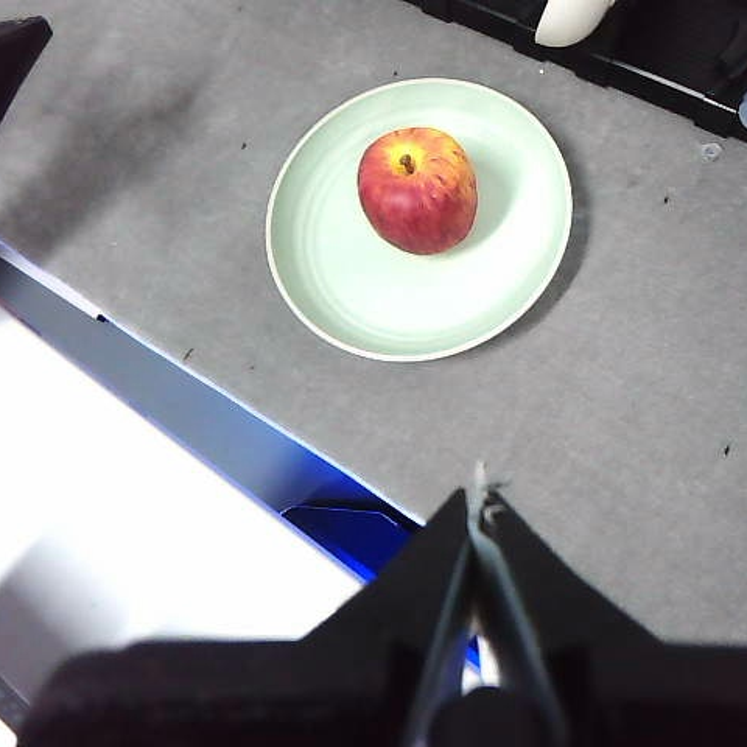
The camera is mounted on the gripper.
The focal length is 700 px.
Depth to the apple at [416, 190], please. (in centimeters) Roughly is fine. 40 centimeters
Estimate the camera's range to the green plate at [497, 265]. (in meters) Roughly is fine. 0.45 meters
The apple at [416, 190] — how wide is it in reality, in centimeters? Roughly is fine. 7 centimeters
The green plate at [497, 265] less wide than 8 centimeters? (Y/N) N
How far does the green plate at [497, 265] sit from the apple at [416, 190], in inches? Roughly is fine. 3 inches
